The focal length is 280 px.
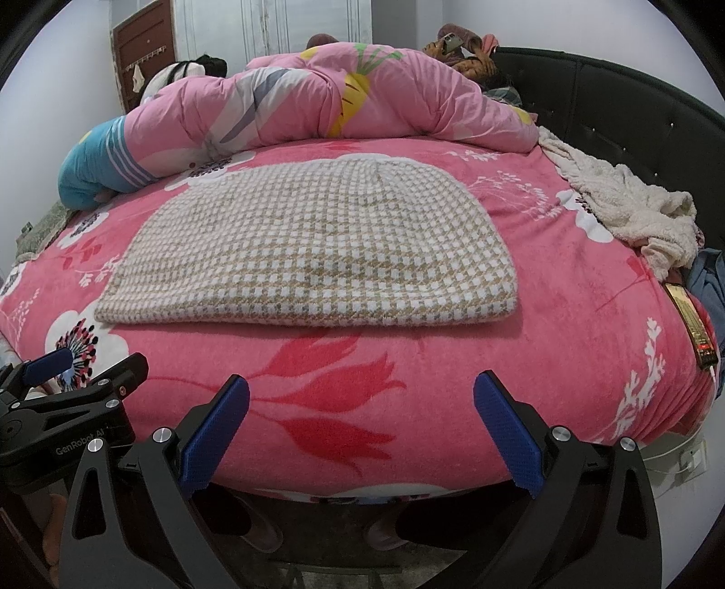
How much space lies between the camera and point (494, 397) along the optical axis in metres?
0.093

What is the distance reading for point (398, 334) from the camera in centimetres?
22.3

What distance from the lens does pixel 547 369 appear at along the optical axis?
19.2 cm

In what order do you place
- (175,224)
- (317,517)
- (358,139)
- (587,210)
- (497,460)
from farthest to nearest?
(358,139) → (317,517) → (587,210) → (175,224) → (497,460)

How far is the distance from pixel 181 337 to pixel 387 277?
0.657 feet

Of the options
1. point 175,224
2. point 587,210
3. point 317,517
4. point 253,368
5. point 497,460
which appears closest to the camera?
point 497,460

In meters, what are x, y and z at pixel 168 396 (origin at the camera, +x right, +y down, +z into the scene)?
(-0.168, 0.085, 0.194)

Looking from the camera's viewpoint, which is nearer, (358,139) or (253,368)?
(253,368)

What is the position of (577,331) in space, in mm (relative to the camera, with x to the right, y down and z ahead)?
(208, 31, 209)

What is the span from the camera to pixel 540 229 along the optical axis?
0.329 metres

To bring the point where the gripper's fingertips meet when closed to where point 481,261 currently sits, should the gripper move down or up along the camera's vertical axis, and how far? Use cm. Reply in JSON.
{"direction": "up", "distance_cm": 7.1}

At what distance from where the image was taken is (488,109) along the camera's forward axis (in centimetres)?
52.8

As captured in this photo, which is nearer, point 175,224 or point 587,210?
point 175,224

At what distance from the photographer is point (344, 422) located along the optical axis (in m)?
0.186

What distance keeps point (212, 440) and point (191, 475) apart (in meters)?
0.018

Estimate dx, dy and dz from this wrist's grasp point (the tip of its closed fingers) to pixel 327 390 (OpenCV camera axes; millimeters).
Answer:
(-25, 30, 69)

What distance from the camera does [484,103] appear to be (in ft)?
1.721

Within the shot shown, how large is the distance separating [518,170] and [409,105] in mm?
307

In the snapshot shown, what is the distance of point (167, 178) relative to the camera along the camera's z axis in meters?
0.598

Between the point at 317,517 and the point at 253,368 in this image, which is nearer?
the point at 253,368

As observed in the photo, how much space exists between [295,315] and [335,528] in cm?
57.3

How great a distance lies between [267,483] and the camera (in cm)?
18.1

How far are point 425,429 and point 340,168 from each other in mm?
321

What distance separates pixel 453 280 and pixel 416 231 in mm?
70

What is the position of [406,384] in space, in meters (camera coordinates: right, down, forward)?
(0.034, 0.062, 0.197)

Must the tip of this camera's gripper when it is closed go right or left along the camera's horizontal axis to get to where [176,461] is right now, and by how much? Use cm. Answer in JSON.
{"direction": "left", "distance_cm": 5.3}

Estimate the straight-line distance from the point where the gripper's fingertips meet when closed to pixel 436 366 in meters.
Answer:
0.095
